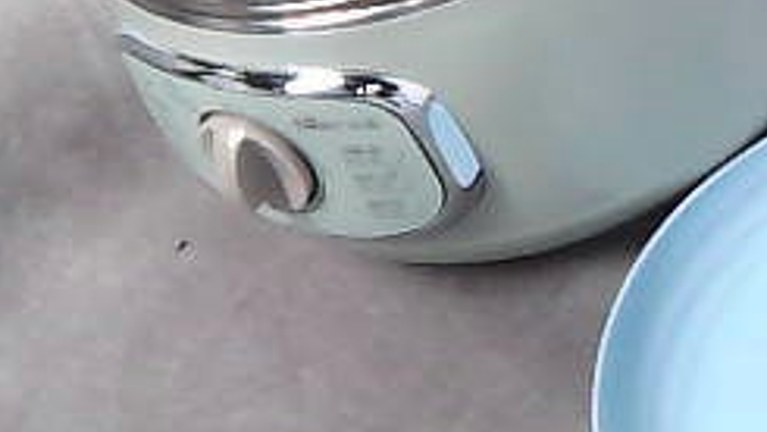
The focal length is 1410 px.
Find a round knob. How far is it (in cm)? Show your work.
Pixel: (261, 170)
Endpoints: (202, 132), (314, 202)
Apparent span = sqrt((314 - 202)**2 + (202 - 132)**2) = 132 px
Real span ~ 3.8 cm
Distance from the camera = focal length * real span / apparent span = 1410 * 3.8 / 132 = 40.6 cm
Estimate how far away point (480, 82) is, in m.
0.37
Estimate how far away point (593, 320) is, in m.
0.44
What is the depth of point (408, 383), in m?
0.45
